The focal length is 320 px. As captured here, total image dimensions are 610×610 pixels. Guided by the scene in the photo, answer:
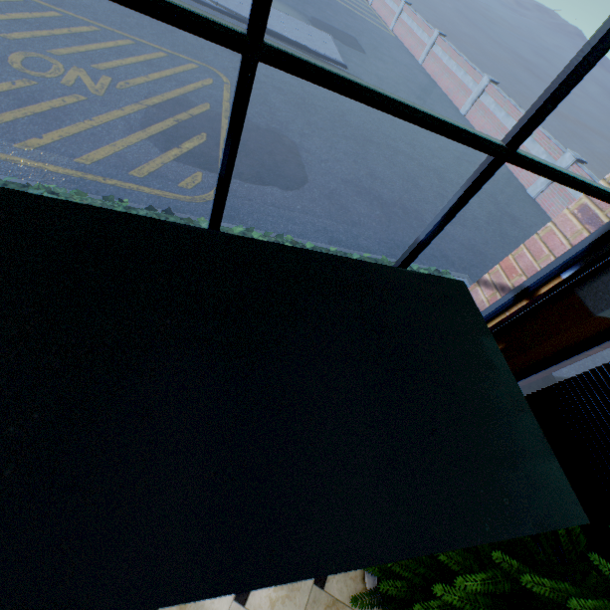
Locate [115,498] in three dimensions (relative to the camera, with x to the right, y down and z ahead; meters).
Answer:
(-0.34, 0.35, 0.57)

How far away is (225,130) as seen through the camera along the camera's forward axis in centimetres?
613

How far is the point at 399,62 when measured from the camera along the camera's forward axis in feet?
53.2

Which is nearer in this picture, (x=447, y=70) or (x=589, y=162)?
(x=447, y=70)

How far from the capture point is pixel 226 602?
7.35 ft

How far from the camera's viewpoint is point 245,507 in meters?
0.64

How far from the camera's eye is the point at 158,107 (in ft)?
18.8

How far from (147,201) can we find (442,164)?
870cm

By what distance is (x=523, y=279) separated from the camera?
7.70 ft

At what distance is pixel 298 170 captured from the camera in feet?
20.6

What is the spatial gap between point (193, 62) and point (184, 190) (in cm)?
479

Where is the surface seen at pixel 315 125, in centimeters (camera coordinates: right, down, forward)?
(26, -441, 784)

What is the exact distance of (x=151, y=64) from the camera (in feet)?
21.5

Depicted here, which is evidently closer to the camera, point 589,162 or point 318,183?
point 318,183

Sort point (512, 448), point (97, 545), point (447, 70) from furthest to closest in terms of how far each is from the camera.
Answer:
point (447, 70) > point (512, 448) > point (97, 545)

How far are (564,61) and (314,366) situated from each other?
106 m

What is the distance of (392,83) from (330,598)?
16035 millimetres

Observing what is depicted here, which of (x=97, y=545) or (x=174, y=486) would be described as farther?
(x=174, y=486)

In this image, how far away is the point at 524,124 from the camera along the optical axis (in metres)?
1.28

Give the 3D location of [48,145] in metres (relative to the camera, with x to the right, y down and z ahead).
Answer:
(-3.44, -2.13, 4.22)

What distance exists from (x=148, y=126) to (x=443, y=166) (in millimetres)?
8073

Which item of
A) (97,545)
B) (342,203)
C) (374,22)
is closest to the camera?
(97,545)

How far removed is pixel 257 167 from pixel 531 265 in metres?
4.84
